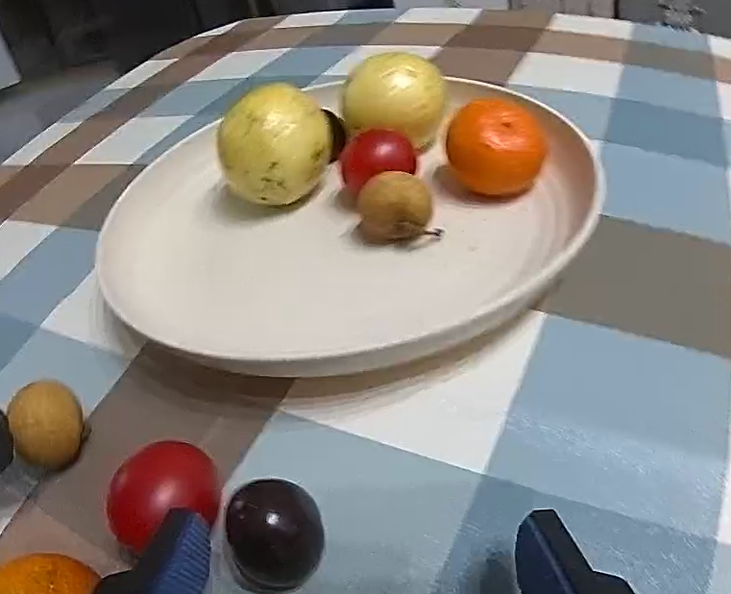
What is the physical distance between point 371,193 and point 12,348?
169mm

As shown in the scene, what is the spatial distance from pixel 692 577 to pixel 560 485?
43 millimetres

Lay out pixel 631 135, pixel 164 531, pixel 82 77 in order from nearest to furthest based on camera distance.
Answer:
pixel 164 531 < pixel 631 135 < pixel 82 77

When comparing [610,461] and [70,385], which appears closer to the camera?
[610,461]

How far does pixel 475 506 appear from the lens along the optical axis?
0.465 feet

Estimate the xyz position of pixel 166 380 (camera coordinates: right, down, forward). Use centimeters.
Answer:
(-6.9, 2.8, 19.5)

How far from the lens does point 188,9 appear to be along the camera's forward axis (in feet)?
6.78

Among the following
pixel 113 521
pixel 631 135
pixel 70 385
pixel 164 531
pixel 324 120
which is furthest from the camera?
pixel 631 135

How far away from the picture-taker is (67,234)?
0.29 meters

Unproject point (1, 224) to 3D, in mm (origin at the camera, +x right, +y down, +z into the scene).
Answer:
(-239, -55, 335)

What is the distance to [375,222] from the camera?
21.5 cm

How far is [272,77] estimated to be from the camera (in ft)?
1.37

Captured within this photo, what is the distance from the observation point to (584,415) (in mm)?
156

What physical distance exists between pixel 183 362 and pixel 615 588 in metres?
0.16

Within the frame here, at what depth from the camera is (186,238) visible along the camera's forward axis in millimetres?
250

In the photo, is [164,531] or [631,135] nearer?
[164,531]

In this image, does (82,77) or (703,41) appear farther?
(82,77)

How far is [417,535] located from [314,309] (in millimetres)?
91

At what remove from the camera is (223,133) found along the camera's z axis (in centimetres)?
23.5

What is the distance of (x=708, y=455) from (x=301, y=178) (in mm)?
181

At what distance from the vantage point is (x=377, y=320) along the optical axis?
0.19 m

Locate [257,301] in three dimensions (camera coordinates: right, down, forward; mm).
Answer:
(-39, 1, 212)

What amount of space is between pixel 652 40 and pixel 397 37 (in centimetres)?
20.2
